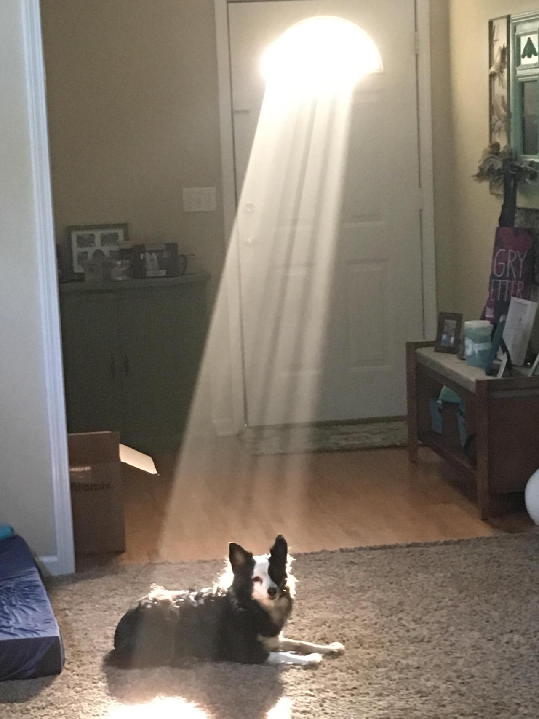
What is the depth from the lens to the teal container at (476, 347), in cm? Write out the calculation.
Edges: (478, 319), (474, 367)
Physical span across the view ≈ 19.0 cm
Span in the image = sqrt((478 - 474)^2 + (367 - 319)^2) = 48 px
Focal length ≈ 1100 px
Distance from the camera = focal length * physical span / span in the image = 1100 * 19.0 / 48 = 435.4 cm
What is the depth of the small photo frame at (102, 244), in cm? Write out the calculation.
Edges: (67, 235), (128, 235)
Physical span across the view ≈ 30.2 cm
Span in the image = 128 - 67 = 61 px
Distance from the camera = focal length * physical span / span in the image = 1100 * 30.2 / 61 = 544.6 cm
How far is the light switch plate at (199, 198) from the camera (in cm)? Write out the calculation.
Edges: (182, 199), (217, 199)
Physical span across the view ≈ 17.4 cm
Span in the image = 217 - 182 = 35 px
Distance from the camera = focal length * physical span / span in the image = 1100 * 17.4 / 35 = 546.9 cm
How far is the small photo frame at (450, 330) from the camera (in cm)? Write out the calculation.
Edges: (451, 312), (447, 353)
Physical span across the view ≈ 17.9 cm
Span in the image = sqrt((451 - 447)^2 + (353 - 312)^2) = 41 px
Distance from the camera = focal length * physical span / span in the image = 1100 * 17.9 / 41 = 480.2 cm
